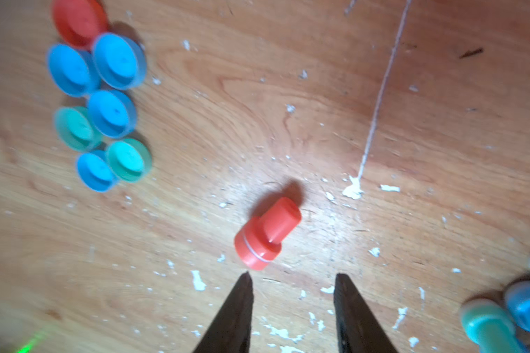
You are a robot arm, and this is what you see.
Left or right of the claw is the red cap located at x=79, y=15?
left

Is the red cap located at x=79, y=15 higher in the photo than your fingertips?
yes

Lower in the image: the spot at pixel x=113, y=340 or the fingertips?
the spot at pixel x=113, y=340

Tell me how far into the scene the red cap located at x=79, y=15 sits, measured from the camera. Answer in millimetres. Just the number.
125

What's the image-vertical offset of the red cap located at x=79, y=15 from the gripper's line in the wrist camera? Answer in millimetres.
up 94

